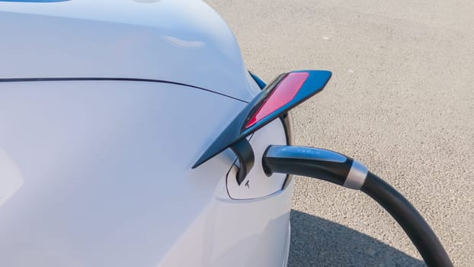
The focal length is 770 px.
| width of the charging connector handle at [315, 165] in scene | 1.5 inches |
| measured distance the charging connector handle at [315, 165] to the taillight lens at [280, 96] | 4.1 inches |
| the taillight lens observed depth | 40.6 inches |
